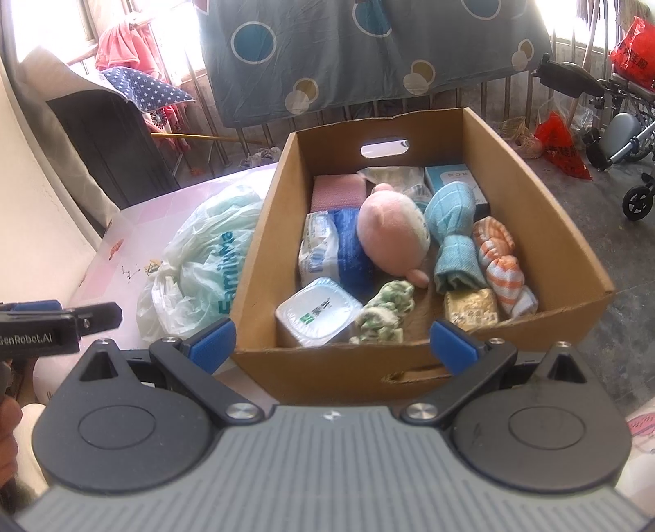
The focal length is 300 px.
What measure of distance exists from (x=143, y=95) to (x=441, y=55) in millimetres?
1237

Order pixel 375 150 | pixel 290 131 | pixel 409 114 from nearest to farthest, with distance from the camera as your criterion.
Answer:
pixel 409 114, pixel 375 150, pixel 290 131

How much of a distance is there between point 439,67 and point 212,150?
1259mm

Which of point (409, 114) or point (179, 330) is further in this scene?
point (409, 114)

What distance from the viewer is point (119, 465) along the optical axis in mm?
33

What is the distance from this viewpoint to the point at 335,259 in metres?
0.340

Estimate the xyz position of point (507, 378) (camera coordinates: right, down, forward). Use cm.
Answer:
(5.2, 3.8, 7.6)

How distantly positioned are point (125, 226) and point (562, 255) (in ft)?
2.733

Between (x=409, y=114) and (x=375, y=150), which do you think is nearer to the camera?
(x=409, y=114)

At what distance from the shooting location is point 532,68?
3.522 feet

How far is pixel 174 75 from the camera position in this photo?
4.247 ft

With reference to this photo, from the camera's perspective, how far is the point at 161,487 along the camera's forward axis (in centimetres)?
3.2

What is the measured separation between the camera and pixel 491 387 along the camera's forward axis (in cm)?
6.8

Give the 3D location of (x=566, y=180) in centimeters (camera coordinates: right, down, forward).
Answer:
(102.9, -31.4, 102.9)

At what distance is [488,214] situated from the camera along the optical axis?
1.261 feet

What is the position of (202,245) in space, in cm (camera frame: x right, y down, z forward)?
(-15.3, -0.8, 34.3)

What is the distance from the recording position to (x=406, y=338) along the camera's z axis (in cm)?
29.6

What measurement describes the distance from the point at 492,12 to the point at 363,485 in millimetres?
1602

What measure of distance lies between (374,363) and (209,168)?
1.591m

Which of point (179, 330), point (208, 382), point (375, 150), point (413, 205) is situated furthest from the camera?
point (375, 150)

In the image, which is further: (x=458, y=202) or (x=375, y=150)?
(x=375, y=150)

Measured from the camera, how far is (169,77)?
50.54 inches

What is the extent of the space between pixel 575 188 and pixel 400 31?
3.365ft
